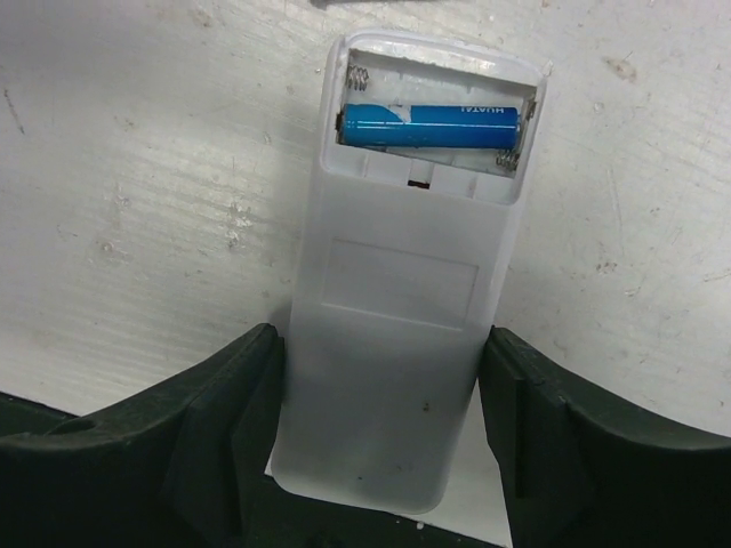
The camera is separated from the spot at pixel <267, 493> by 170 millimetres.
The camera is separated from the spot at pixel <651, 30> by 124 millimetres.
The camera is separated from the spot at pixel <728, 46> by 124 millimetres.
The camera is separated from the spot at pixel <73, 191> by 142 millimetres.
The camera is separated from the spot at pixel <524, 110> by 120 millimetres.
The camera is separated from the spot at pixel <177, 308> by 151 millimetres.
